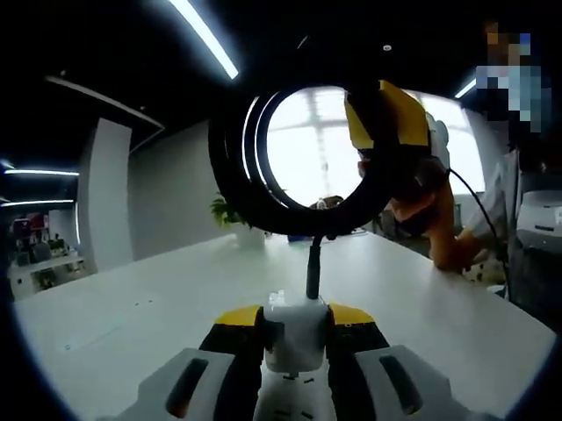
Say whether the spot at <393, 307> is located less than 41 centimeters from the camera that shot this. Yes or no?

Yes.

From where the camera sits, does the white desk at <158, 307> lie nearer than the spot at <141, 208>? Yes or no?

Yes.

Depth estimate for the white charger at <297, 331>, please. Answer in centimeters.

The white charger at <297, 331> sits about 8.7 centimeters away.

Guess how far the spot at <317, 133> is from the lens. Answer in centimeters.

Approximately 220.3 centimeters.

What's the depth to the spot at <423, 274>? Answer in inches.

That's 10.6 inches.

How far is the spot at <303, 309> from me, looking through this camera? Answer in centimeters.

Estimated at 9.1 centimeters.

